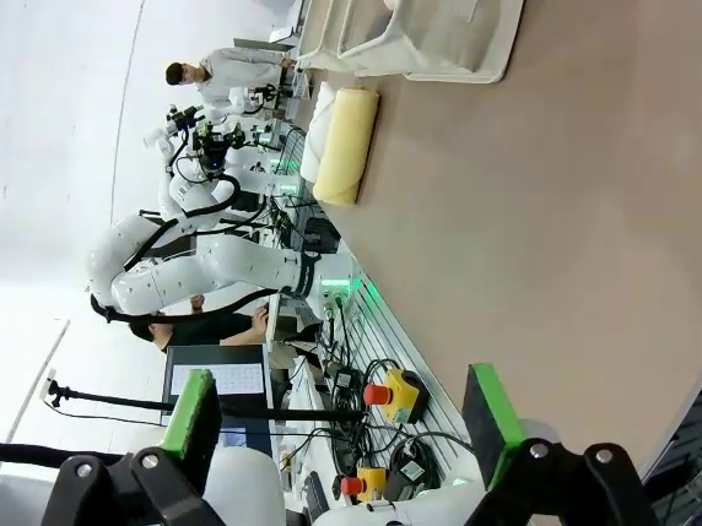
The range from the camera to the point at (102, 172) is 4.03 metres.
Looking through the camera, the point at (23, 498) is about 0.31 metres away.
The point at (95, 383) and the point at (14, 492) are 3.44 metres apart.
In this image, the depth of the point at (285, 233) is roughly 2.47 metres.
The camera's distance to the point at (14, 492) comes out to 0.31 metres.
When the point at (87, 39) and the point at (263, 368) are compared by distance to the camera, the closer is the point at (263, 368).
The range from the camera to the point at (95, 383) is 3.16 metres.
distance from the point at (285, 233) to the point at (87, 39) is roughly 3.31 metres
